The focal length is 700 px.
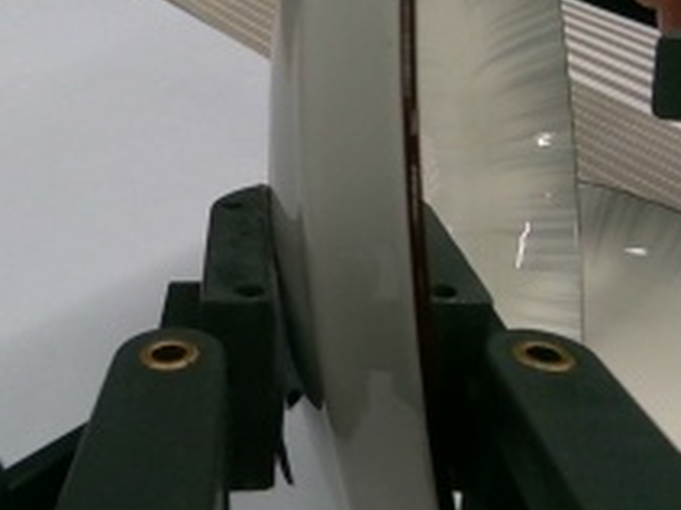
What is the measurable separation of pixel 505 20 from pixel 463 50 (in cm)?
1.4

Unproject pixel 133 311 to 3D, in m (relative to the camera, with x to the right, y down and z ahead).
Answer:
(-0.075, 0.021, 0.248)

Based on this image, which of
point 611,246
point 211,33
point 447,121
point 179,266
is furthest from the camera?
point 211,33

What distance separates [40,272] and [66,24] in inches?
8.51

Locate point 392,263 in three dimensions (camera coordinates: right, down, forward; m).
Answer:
(0.005, 0.001, 0.072)

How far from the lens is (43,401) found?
21.2cm

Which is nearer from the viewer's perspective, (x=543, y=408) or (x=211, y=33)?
(x=543, y=408)

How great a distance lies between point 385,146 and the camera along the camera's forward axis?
0.071 meters

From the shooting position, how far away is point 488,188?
0.215m

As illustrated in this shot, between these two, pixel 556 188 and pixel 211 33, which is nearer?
pixel 556 188

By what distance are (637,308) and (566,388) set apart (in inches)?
9.34

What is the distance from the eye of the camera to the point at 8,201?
0.276 m

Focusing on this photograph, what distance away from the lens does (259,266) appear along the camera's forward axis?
0.295 ft

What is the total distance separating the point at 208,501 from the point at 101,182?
0.267 metres

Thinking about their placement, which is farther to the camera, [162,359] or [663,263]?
[663,263]

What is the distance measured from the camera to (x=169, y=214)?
0.292 metres

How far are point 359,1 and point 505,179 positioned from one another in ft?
0.501

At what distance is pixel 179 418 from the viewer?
0.207 feet

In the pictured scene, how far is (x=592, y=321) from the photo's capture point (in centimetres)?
28.5

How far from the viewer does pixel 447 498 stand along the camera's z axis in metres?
0.076

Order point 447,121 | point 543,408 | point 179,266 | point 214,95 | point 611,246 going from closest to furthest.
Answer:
point 543,408 → point 447,121 → point 179,266 → point 611,246 → point 214,95

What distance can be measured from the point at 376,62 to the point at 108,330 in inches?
7.62

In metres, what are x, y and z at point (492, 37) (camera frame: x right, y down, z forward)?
(0.042, -0.062, 0.201)
